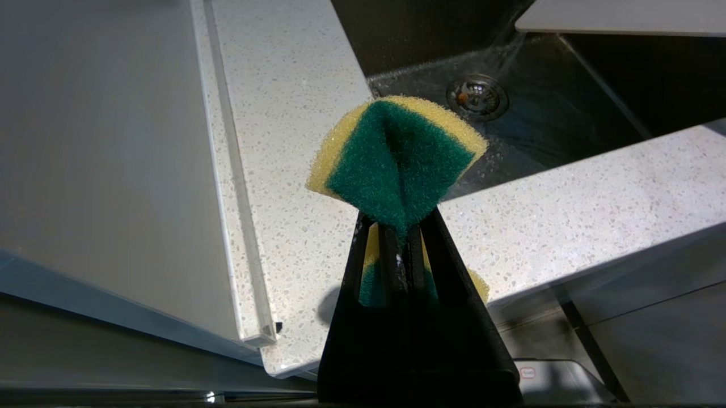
Determine whether the surface at (294, 255) is located at a distance greater than 60 centimetres from the camera. True or false?
Answer: False.
In this picture, how far from the camera is the surface at (195, 266)? Report lengths in centimeters.
Answer: 22.1 centimetres.
The surface at (419, 49) and the surface at (307, 96): which one is nearer to the camera?
Answer: The surface at (307, 96).
camera to the surface at (637, 107) distance pls
Report lengths in centimeters.
Answer: 65.5 centimetres.
How far is the surface at (537, 194) from me, looking through this camera? Report lengths in centimeters.
Answer: 35.3 centimetres.
Tell me how far into the scene the surface at (531, 72) sits, measured from the camera. Report lengths in centimeters.
Answer: 73.3 centimetres.
How far is the surface at (195, 266) from the surface at (294, 255)? Report lengths in centimeters.
Answer: 11.4 centimetres.
